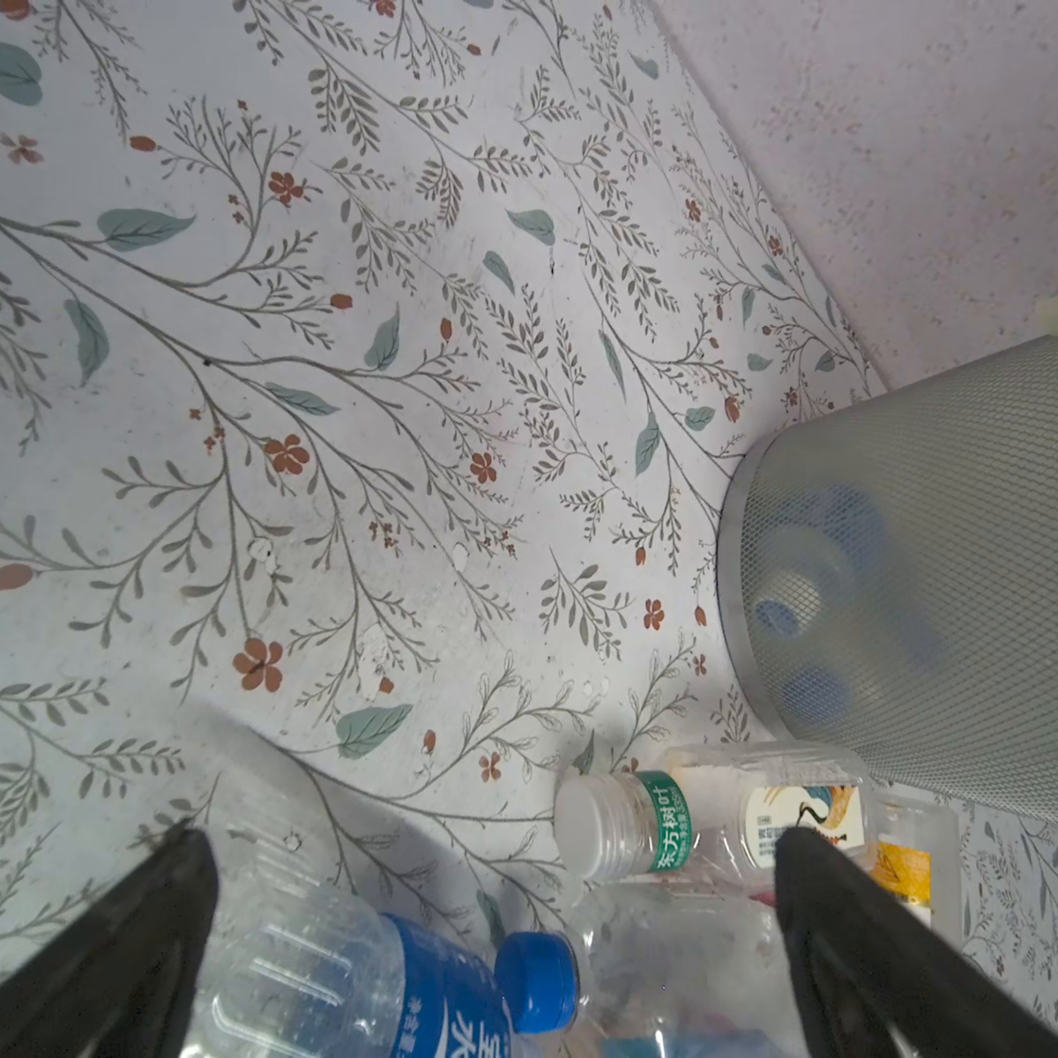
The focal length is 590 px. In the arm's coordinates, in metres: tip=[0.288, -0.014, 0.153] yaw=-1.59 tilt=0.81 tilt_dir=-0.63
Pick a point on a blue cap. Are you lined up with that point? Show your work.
Blue cap: pixel (537, 960)
Where the gripper would land if lowered vertically: (283, 735)
Offset right in the picture ≈ 0.092 m
Offset up in the picture ≈ -0.082 m
Picture right, in the arm's axes = (cos(yaw), sin(yaw)) = (cos(-1.59), sin(-1.59)) = (-0.019, -1.000)
Picture up, in the arm's axes = (-sin(yaw), cos(yaw)) = (1.000, -0.019)
Move = offset right × picture right + offset up × picture up = 0.092 × (-0.019, -1.000) + (-0.082) × (1.000, -0.019) = (-0.084, -0.090) m
Target = tip + move = (0.288, -0.014) + (-0.084, -0.090) = (0.204, -0.104) m
Distance to move = √((-0.084)² + (-0.090)²) = 0.123 m
Lined up (within 0.02 m)? 0.123 ≥ 0.02, so no
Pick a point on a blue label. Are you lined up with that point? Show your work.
Blue label: pixel (455, 1023)
Where the gripper would land if lowered vertically: (283, 735)
Offset right in the picture ≈ 0.042 m
Offset up in the picture ≈ -0.076 m
Picture right, in the arm's axes = (cos(yaw), sin(yaw)) = (cos(-1.59), sin(-1.59)) = (-0.019, -1.000)
Picture up, in the arm's axes = (-sin(yaw), cos(yaw)) = (1.000, -0.019)
Move = offset right × picture right + offset up × picture up = 0.042 × (-0.019, -1.000) + (-0.076) × (1.000, -0.019) = (-0.077, -0.041) m
Target = tip + move = (0.288, -0.014) + (-0.077, -0.041) = (0.211, -0.055) m
Distance to move = √((-0.077)² + (-0.041)²) = 0.087 m
Lined up (within 0.02 m)? 0.087 ≥ 0.02, so no
